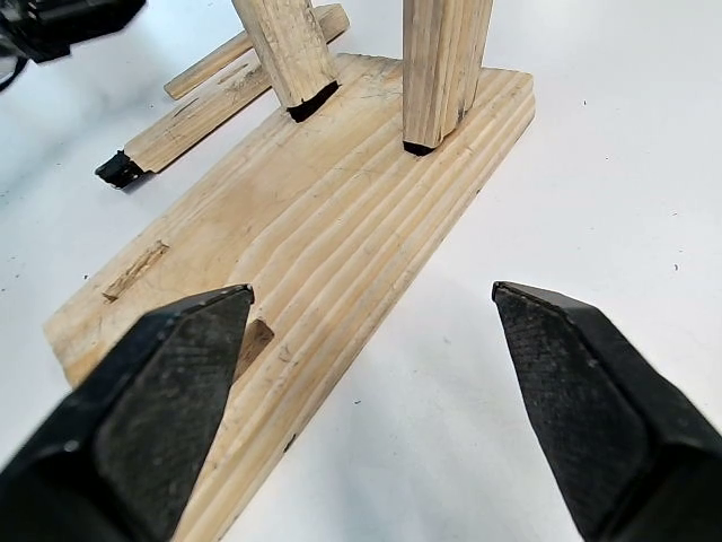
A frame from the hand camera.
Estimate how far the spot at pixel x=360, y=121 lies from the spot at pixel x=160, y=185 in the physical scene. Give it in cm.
About 16.6 cm

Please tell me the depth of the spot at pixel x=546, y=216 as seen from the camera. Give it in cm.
About 15.2 cm

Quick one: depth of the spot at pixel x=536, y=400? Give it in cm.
About 7.8 cm

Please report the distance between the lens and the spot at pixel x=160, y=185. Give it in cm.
About 25.9 cm

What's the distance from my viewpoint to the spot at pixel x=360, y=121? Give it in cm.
About 19.4 cm

